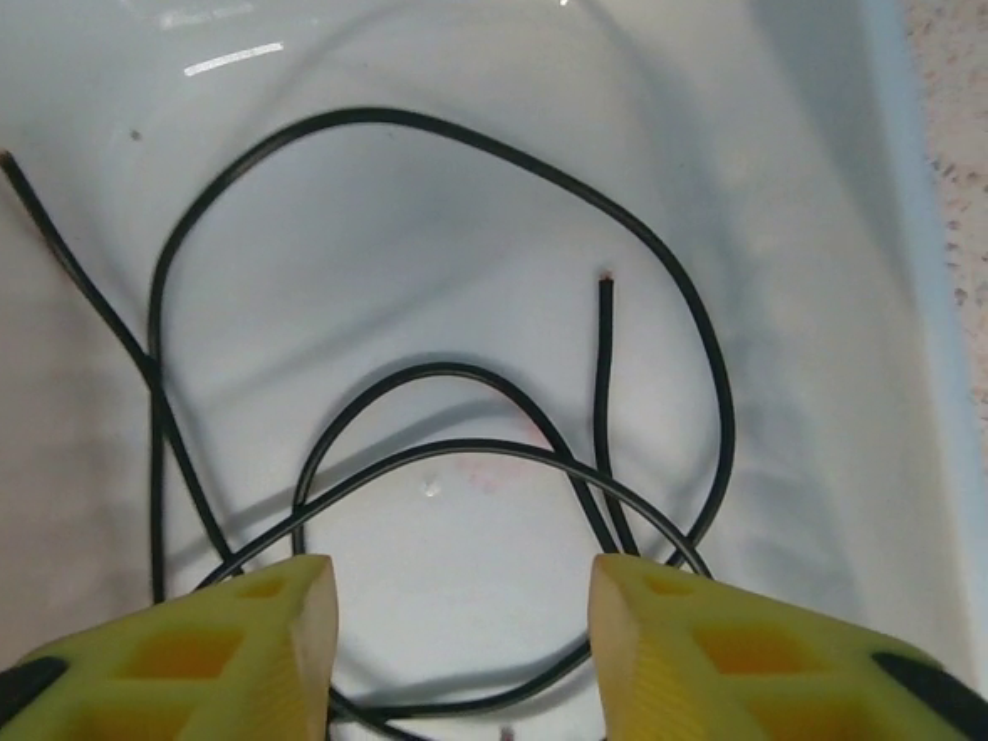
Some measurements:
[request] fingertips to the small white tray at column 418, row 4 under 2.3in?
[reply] No
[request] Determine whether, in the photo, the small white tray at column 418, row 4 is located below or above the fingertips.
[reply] Above
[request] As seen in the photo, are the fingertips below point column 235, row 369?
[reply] Yes
